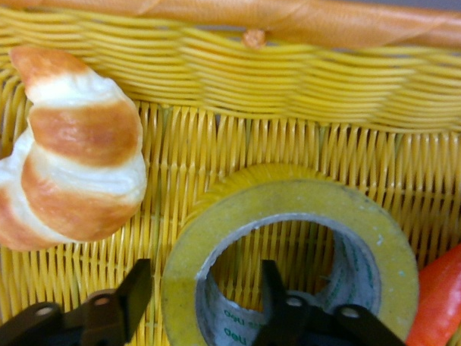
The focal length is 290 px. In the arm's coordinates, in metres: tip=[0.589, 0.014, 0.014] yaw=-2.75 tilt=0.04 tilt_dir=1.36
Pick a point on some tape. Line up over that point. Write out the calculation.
Tape: at (283, 193)
Going straight down, the gripper lands at: (205, 285)
Offset right in the picture ≈ 0.037 m
Offset up in the picture ≈ 0.060 m
Picture right, in the arm's axes = (cos(yaw), sin(yaw)) = (cos(-2.75), sin(-2.75)) = (-0.924, -0.382)
Picture up, in the arm's axes = (-sin(yaw), cos(yaw)) = (0.382, -0.924)
Move = offset right × picture right + offset up × picture up = 0.037 × (-0.924, -0.382) + 0.060 × (0.382, -0.924) = (-0.011, -0.070) m
Target = tip + move = (0.589, 0.014) + (-0.011, -0.070) = (0.578, -0.056) m
Distance to move = √((-0.011)² + (-0.070)²) = 0.071 m
Lined up already (within 0.02 m)? 0.071 ≥ 0.02, so no
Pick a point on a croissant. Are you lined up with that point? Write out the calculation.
Croissant: at (69, 148)
Going straight down, the gripper lands at: (205, 285)
Offset right in the picture ≈ -0.049 m
Offset up in the picture ≈ 0.080 m
Picture right, in the arm's axes = (cos(yaw), sin(yaw)) = (cos(-2.75), sin(-2.75)) = (-0.924, -0.382)
Picture up, in the arm's axes = (-sin(yaw), cos(yaw)) = (0.382, -0.924)
Move = offset right × picture right + offset up × picture up = -0.049 × (-0.924, -0.382) + 0.080 × (0.382, -0.924) = (0.076, -0.055) m
Target = tip + move = (0.589, 0.014) + (0.076, -0.055) = (0.665, -0.041) m
Distance to move = √(0.076² + (-0.055)²) = 0.094 m
Lined up (within 0.02 m)? 0.094 ≥ 0.02, so no
